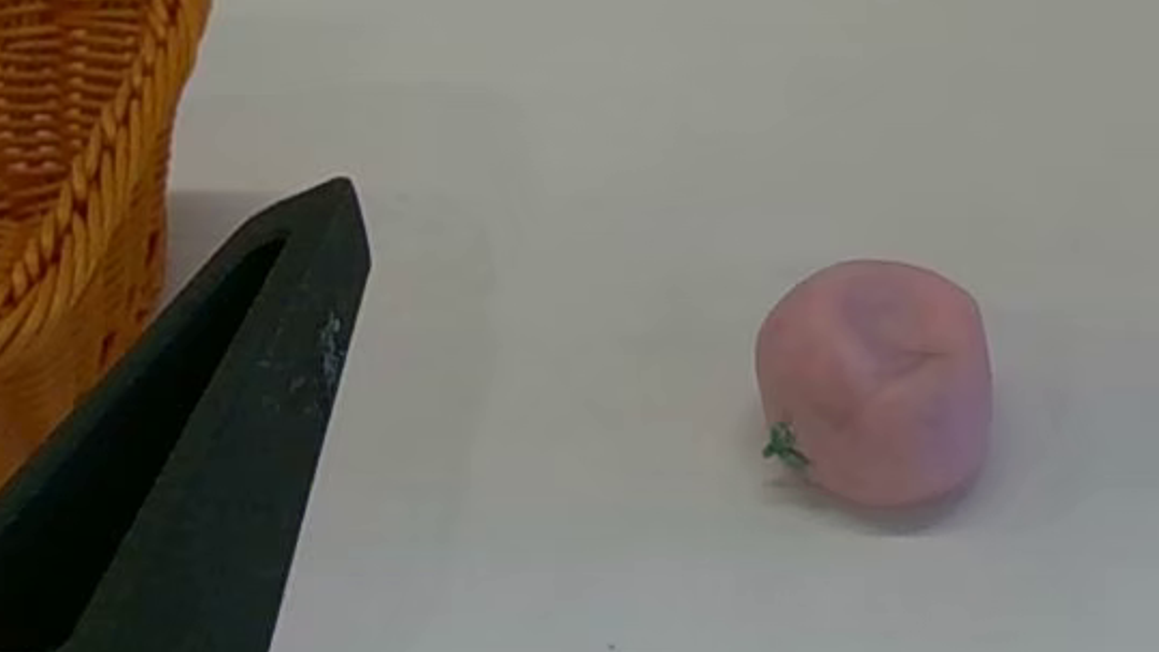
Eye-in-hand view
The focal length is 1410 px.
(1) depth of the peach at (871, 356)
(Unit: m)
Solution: 0.373 m
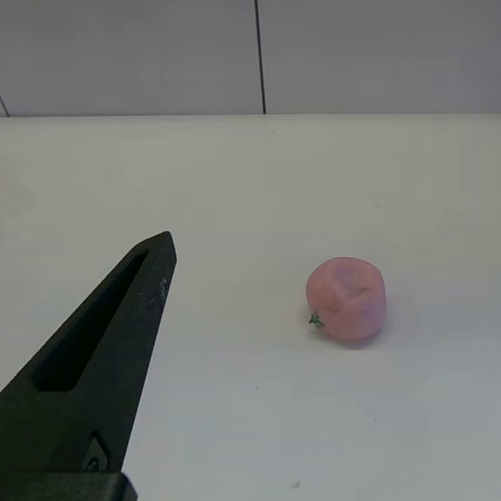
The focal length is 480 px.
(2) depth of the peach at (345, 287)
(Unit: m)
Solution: 0.375 m
